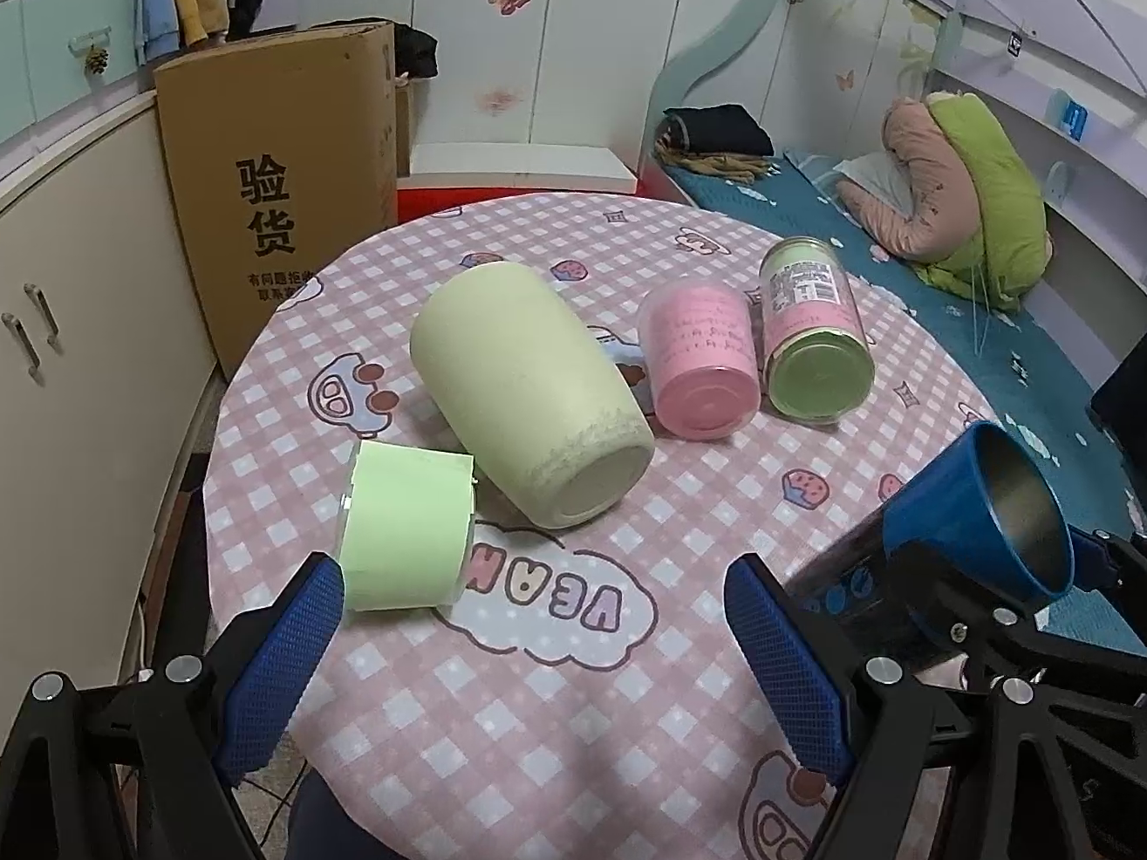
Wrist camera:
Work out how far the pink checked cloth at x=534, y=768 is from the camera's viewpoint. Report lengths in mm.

I'd say 159mm.

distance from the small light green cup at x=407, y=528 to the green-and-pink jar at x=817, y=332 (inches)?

Approximately 9.0in.

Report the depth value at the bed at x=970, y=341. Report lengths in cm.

Approximately 98.0cm.

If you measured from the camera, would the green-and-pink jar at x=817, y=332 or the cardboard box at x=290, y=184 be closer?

The green-and-pink jar, I think.

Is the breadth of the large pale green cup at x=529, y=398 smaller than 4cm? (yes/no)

no

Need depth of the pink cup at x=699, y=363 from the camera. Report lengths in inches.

I'd say 9.7in.

